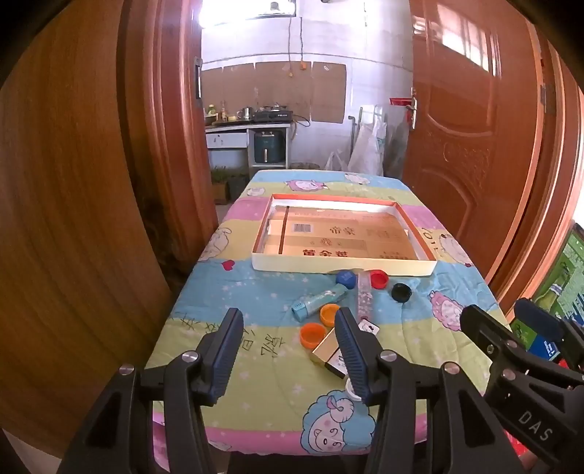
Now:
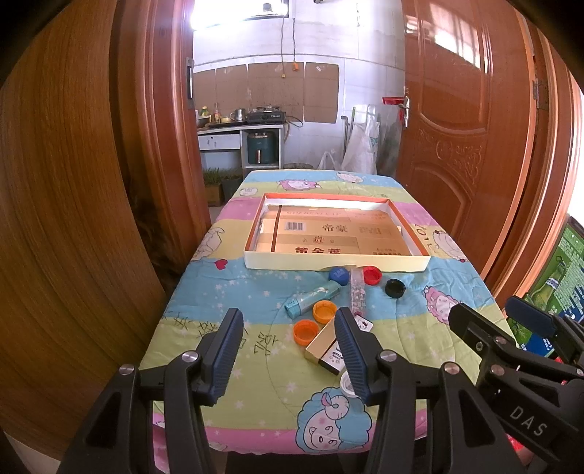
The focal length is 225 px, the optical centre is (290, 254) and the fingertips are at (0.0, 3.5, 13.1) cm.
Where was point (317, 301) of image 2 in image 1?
[325, 304]
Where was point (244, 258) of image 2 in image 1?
[251, 259]
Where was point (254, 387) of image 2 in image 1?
[261, 389]
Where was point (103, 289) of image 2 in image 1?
[110, 290]
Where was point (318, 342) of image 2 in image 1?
[325, 345]
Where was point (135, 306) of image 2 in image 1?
[142, 306]
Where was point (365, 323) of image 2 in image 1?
[371, 327]
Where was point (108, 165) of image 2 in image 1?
[115, 165]
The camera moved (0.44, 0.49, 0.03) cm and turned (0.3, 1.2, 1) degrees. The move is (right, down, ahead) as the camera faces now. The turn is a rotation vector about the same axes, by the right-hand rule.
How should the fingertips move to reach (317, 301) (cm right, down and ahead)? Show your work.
Same point in image 1: (325, 304)
Lens distortion: small
With the camera's turn undone = (325, 304) rotated by (-0.3, -1.2, -1) degrees = (321, 305)
Disparity in x = 321 − 317 = 4 px, too small to triangulate
Depth ≈ 28.0 cm
Right of the camera ≈ 3.6 cm
Down from the camera ≈ 6.0 cm
Offset = (right, down, depth) − fingertips = (3.6, 6.0, 28.0) − (0.0, 3.5, 13.1) = (3.6, 2.5, 14.9) cm
Between the fingers? no
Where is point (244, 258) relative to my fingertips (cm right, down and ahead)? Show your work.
Same point in image 1: (251, 259)
Lens distortion: small
With the camera's turn undone = (251, 259) rotated by (-0.3, -1.2, -1) degrees = (246, 261)
Disparity in y = 261 − 258 = 3 px, too small to triangulate
Depth ≈ 33.1 cm
Right of the camera ≈ -6.9 cm
Down from the camera ≈ 0.5 cm
Offset = (right, down, depth) − fingertips = (-6.9, 0.5, 33.1) − (0.0, 3.5, 13.1) = (-6.9, -3.0, 20.0) cm
Between the fingers? no
